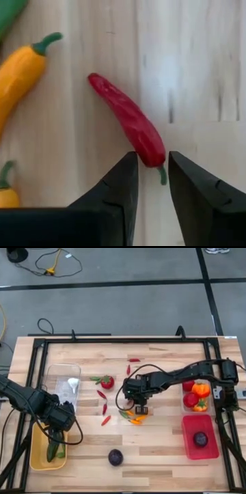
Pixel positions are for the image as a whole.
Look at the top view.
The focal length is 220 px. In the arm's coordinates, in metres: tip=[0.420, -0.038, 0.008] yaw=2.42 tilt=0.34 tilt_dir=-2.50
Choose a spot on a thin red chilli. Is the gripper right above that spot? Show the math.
Thin red chilli: pixel (128, 117)
Spot straight below the gripper: (153, 161)
Offset right in the picture ≈ -0.012 m
Offset up in the picture ≈ 0.021 m
Picture right, in the arm's axes = (cos(yaw), sin(yaw)) = (cos(2.42), sin(2.42)) = (-0.751, 0.661)
Picture up, in the arm's axes = (-sin(yaw), cos(yaw)) = (-0.661, -0.751)
Move = offset right * picture right + offset up * picture up = -0.012 * (-0.751, 0.661) + 0.021 * (-0.661, -0.751) = (-0.005, -0.024) m
Goal = tip + move = (0.420, -0.038) + (-0.005, -0.024) = (0.415, -0.062) m
Distance to move = sqrt((-0.005)^2 + (-0.024)^2) = 0.025 m
Lined up (within 0.02 m)? 0.025 >= 0.02, so no
